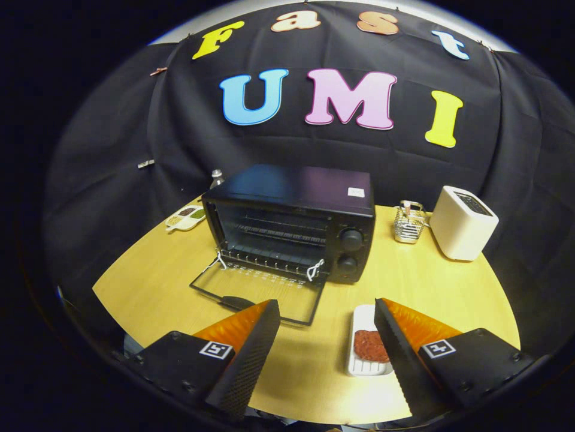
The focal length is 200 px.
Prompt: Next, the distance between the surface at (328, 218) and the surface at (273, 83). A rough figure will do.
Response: It's about 29 inches.

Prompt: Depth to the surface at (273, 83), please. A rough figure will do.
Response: Approximately 25 inches.

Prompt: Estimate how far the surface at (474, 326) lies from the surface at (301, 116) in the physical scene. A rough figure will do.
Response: They're about 37 inches apart.

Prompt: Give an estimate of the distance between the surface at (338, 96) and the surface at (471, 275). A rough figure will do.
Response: Approximately 33 inches.

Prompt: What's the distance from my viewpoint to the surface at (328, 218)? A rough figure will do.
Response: Depth: 12 inches.

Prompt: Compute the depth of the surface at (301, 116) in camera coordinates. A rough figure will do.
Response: That's 27 inches.

